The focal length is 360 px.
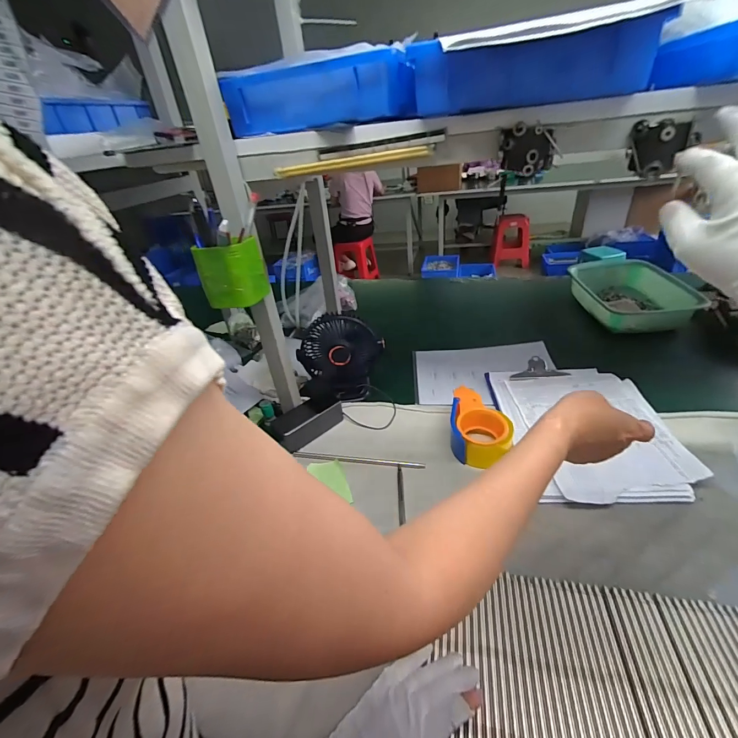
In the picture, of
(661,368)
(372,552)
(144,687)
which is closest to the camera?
(372,552)

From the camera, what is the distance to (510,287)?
1.337m

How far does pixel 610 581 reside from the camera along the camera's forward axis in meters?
0.424

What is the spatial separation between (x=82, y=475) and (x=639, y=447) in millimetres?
705

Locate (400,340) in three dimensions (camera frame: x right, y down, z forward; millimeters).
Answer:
(122, -113, 1420)

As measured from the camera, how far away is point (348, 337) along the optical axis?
2.322 feet

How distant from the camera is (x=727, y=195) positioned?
239 mm

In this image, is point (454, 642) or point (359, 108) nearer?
point (454, 642)

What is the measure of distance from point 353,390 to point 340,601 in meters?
0.615

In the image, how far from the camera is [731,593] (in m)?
0.400

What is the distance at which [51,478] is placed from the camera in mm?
62

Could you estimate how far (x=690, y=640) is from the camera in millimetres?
368

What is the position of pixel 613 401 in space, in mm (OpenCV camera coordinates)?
(439, 58, 650)

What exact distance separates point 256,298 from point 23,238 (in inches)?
18.47

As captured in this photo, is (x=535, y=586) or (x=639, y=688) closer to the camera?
(x=639, y=688)

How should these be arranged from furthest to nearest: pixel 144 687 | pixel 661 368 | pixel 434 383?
pixel 661 368, pixel 434 383, pixel 144 687

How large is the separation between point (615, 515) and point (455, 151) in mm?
514

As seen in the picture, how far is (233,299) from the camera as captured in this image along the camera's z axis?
1.612 ft

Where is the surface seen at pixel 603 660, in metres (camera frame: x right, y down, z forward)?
(0.235, 0.292, 0.363)

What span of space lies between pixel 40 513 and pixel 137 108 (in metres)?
0.982

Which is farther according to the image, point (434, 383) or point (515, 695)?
point (434, 383)

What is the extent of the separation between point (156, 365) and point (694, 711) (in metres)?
0.519

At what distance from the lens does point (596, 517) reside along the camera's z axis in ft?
1.617
